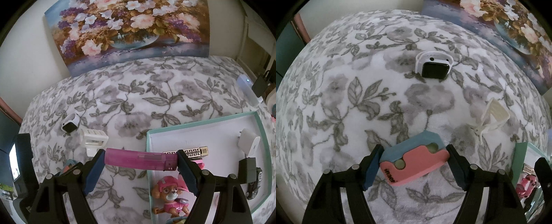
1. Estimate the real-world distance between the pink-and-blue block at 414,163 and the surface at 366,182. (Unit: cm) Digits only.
4.7
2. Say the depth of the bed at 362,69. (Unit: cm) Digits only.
14.6
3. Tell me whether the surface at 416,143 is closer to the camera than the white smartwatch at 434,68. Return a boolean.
true
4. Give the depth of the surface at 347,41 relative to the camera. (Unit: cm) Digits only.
17.2
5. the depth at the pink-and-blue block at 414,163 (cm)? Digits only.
9.2
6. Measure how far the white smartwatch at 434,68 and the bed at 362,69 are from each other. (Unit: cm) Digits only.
11.3
